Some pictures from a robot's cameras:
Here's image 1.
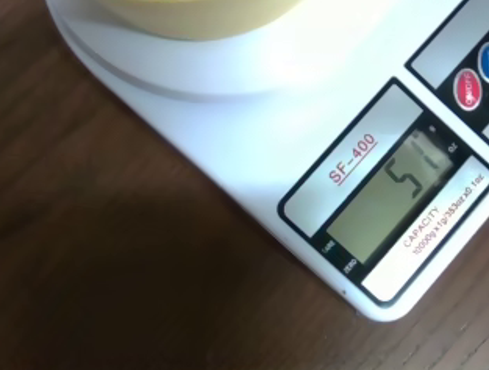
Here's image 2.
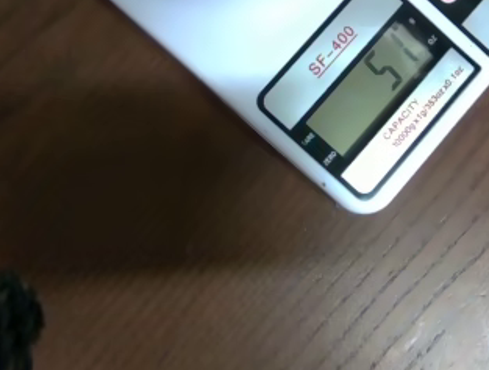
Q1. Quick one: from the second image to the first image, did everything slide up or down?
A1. down

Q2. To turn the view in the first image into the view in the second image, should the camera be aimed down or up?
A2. down

